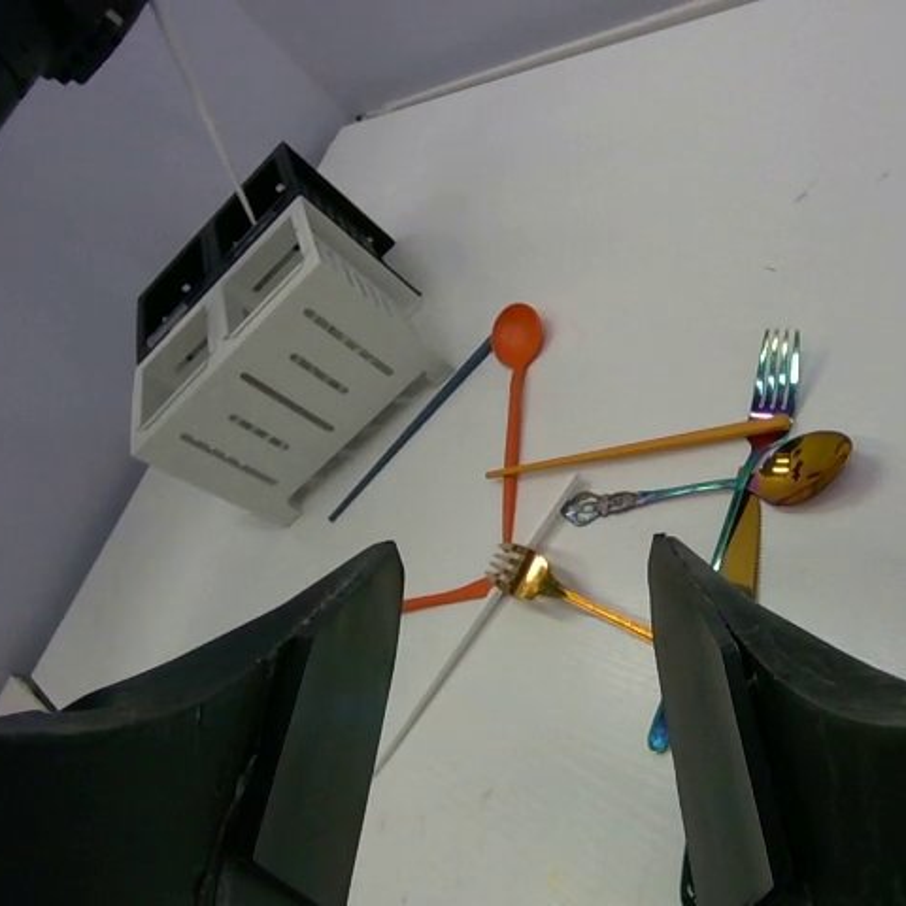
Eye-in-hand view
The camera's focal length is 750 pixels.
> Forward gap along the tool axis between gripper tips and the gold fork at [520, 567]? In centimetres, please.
13.1
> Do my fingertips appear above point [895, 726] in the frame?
yes
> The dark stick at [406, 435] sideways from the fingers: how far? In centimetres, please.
left by 9.7
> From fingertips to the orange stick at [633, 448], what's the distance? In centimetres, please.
26.5
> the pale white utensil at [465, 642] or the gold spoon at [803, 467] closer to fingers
gold spoon
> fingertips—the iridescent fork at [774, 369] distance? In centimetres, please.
26.7
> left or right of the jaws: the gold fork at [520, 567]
left
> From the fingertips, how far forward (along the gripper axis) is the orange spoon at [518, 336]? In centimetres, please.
29.6
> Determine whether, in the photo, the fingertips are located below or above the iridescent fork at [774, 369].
below
